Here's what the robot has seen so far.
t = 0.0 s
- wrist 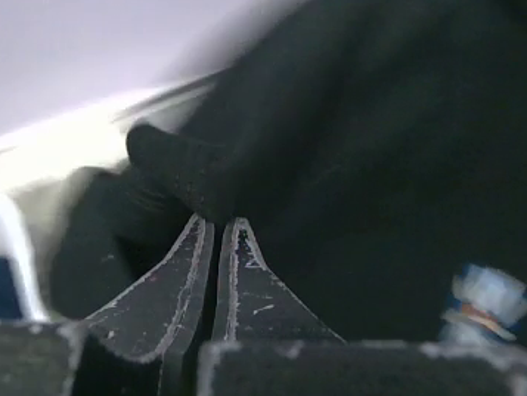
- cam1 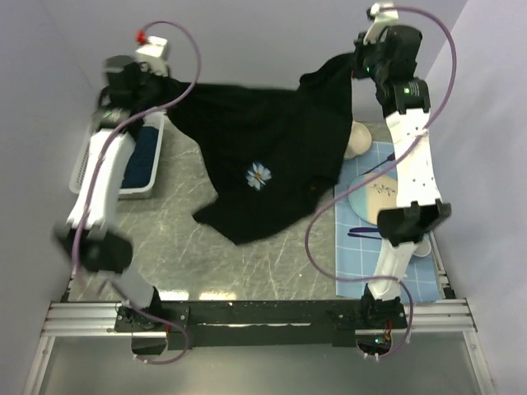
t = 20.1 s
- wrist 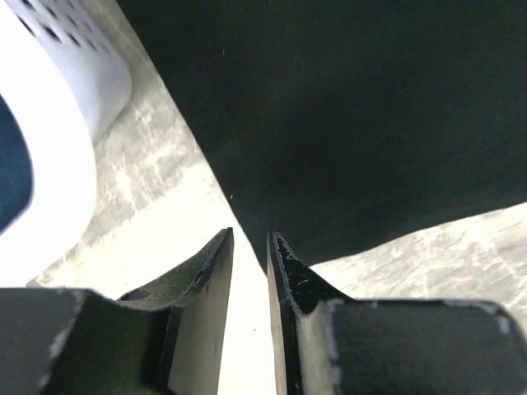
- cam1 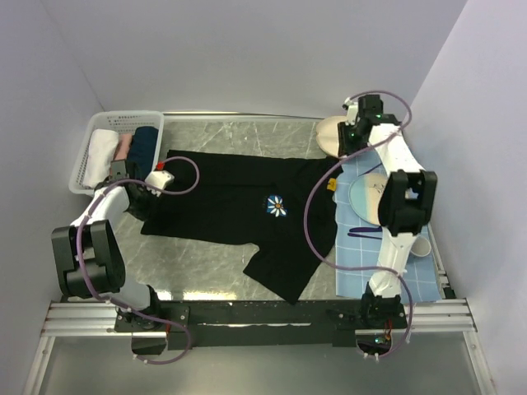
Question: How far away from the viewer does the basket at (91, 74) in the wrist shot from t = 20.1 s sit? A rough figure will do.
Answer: 120 millimetres.

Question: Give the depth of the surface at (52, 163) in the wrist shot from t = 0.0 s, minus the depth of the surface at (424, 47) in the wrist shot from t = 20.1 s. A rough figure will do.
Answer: 488 millimetres.

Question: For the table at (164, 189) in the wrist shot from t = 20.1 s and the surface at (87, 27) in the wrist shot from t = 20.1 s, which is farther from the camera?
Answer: The table at (164, 189) in the wrist shot from t = 20.1 s.

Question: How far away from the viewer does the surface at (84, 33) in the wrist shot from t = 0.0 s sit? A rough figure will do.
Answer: 507 millimetres.

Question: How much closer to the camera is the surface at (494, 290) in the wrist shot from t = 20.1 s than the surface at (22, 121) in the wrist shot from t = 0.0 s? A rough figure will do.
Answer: 394 millimetres.

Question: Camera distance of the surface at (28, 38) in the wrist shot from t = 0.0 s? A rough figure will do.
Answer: 485 millimetres.

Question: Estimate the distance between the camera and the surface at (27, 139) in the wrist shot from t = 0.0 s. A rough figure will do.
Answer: 613 millimetres.

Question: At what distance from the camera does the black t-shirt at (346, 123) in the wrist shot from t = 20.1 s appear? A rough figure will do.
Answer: 158 millimetres.

